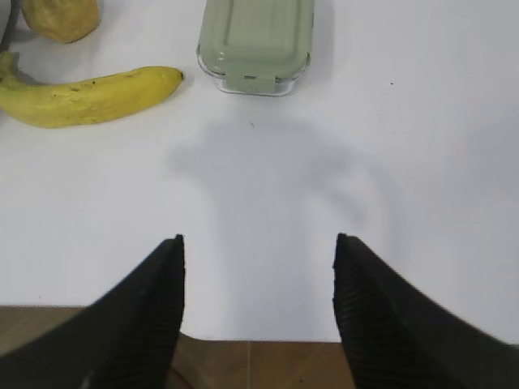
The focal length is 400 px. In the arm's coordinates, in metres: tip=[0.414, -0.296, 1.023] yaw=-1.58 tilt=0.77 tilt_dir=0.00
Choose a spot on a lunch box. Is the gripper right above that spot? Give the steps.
Lunch box: at (257, 42)
Going straight down, the gripper lands at: (257, 301)
Error right in the picture ≈ 0.004 m
Error up in the picture ≈ 0.221 m
Picture right, in the arm's axes = (cos(yaw), sin(yaw)) = (cos(-1.58), sin(-1.58)) = (-0.009, -1.000)
Picture up, in the arm's axes = (-sin(yaw), cos(yaw)) = (1.000, -0.009)
Move = error right × picture right + error up × picture up = 0.004 × (-0.009, -1.000) + 0.221 × (1.000, -0.009) = (0.221, -0.006) m
Goal = tip + move = (0.414, -0.296) + (0.221, -0.006) = (0.635, -0.302) m
Length of the move = √(0.221² + (-0.006)²) = 0.221 m
Lined up (within 0.02 m)? 0.221 ≥ 0.02, so no
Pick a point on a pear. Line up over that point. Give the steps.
Pear: at (61, 18)
Going straight down, the gripper lands at: (257, 301)
Error right in the picture ≈ -0.192 m
Error up in the picture ≈ 0.275 m
Picture right, in the arm's axes = (cos(yaw), sin(yaw)) = (cos(-1.58), sin(-1.58)) = (-0.009, -1.000)
Picture up, in the arm's axes = (-sin(yaw), cos(yaw)) = (1.000, -0.009)
Move = error right × picture right + error up × picture up = -0.192 × (-0.009, -1.000) + 0.275 × (1.000, -0.009) = (0.277, 0.190) m
Goal = tip + move = (0.414, -0.296) + (0.277, 0.190) = (0.691, -0.106) m
Length of the move = √(0.277² + 0.190²) = 0.336 m
Already lined up (within 0.02 m)? 0.336 ≥ 0.02, so no
